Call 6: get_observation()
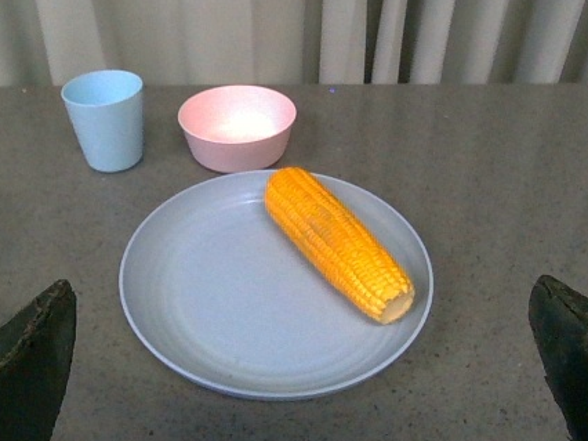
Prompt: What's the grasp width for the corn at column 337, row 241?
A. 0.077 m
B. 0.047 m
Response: B.

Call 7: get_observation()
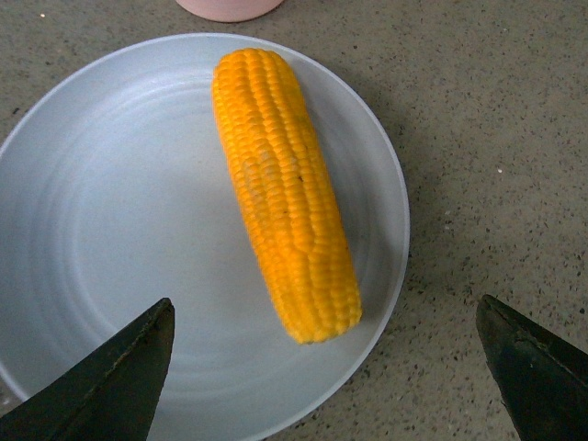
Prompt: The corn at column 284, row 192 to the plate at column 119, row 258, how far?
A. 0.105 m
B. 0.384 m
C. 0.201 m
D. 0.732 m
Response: A.

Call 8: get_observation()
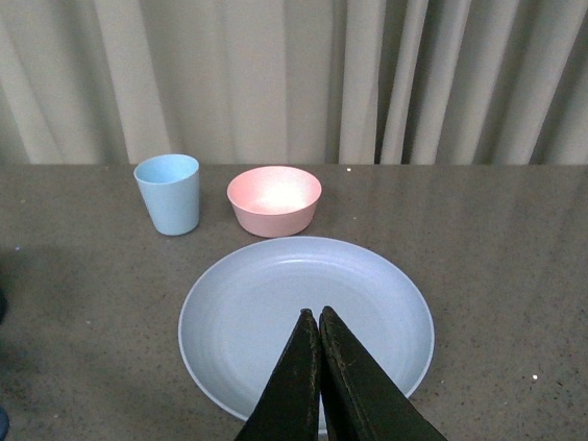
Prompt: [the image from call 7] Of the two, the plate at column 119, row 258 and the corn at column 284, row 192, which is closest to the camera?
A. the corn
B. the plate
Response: A.

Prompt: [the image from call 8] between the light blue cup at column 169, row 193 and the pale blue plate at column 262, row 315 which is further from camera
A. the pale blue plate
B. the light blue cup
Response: B.

